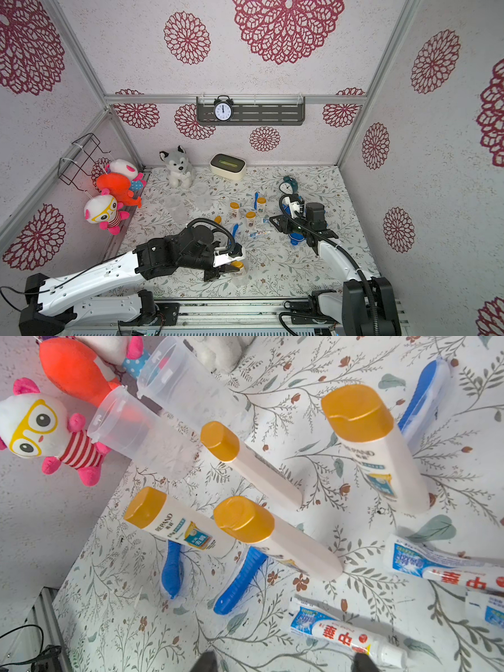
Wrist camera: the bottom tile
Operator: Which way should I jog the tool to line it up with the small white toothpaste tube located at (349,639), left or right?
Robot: right
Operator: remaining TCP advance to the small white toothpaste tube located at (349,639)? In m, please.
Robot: 0.085 metres
